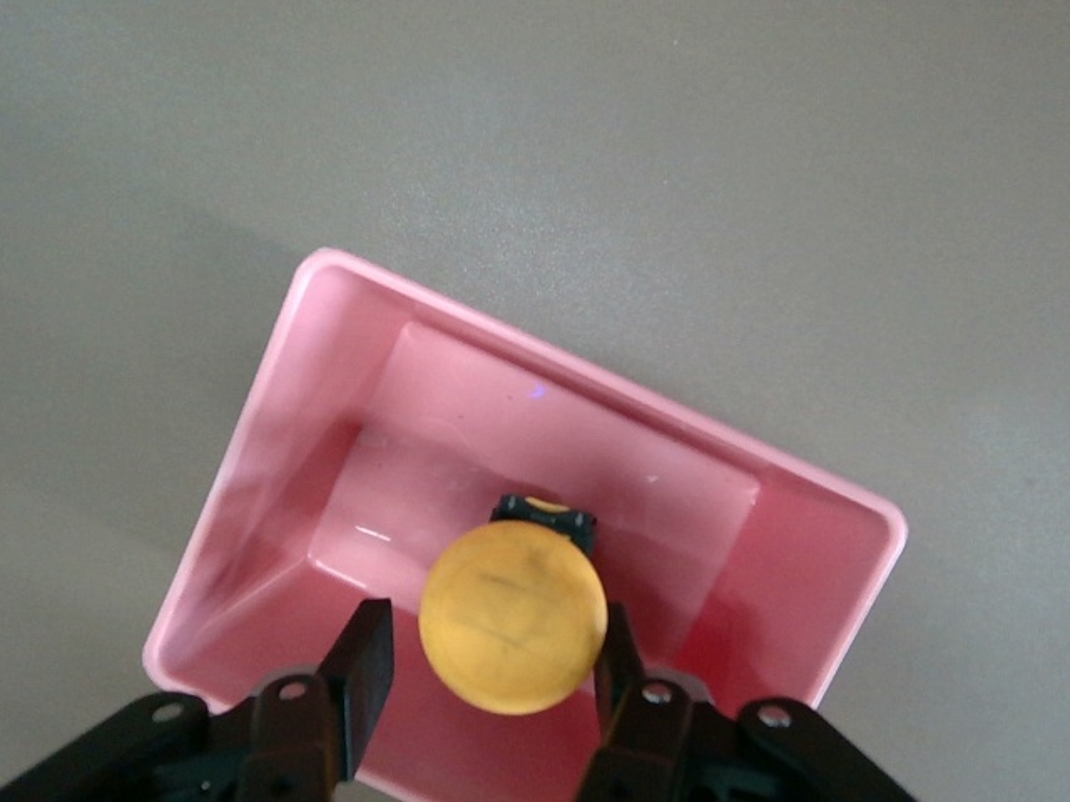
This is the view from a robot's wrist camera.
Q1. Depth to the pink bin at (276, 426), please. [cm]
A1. 15.3 cm

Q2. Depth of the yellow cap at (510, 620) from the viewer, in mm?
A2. 141 mm

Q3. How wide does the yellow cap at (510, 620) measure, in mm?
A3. 41 mm

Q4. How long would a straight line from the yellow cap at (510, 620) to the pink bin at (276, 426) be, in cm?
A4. 7.1 cm

